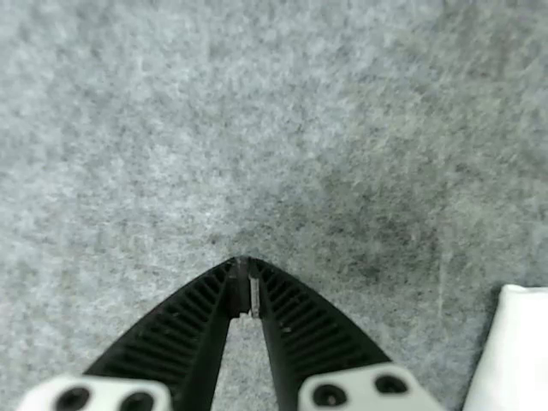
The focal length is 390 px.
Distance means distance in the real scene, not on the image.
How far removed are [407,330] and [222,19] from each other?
108 millimetres

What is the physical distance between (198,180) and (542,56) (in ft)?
0.310

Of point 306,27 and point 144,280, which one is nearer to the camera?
point 306,27

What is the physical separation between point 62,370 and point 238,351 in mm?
60

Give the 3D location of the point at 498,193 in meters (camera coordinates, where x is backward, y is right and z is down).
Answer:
(-0.111, 0.067, -0.002)

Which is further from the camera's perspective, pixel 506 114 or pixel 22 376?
pixel 22 376

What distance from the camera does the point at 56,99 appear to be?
9.9 centimetres

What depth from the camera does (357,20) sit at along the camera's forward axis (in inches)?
3.72

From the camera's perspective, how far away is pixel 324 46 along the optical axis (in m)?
0.097

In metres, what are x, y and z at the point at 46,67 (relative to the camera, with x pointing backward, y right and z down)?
(-0.096, -0.053, -0.033)

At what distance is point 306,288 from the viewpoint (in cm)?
10.6

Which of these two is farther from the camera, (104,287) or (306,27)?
(104,287)

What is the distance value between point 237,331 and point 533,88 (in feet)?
0.357

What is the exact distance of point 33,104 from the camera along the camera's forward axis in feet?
0.326

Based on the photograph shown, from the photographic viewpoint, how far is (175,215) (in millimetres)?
112

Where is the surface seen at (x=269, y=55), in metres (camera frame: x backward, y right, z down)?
(-0.097, 0.002, -0.036)

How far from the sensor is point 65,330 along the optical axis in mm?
125

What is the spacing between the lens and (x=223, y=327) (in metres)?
0.109

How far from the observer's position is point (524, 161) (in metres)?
0.108

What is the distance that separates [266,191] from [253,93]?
27 mm
